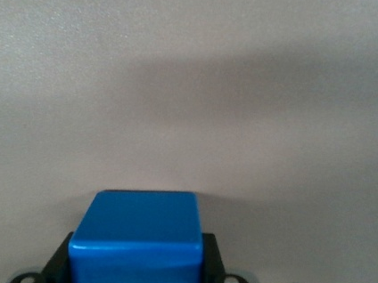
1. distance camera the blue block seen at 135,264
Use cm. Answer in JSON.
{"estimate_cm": 12.6}
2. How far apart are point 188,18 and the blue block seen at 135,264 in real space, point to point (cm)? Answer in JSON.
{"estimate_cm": 10.3}
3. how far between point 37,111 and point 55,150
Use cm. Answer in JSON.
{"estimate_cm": 2.0}
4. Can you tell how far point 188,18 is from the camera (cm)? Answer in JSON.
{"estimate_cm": 15.0}
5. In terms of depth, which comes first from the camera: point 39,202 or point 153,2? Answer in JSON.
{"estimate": "point 153,2"}
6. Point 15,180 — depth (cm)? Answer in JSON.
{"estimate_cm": 16.9}
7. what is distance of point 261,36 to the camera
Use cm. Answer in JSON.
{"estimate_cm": 15.3}
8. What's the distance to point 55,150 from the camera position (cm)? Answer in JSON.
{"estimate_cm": 16.5}
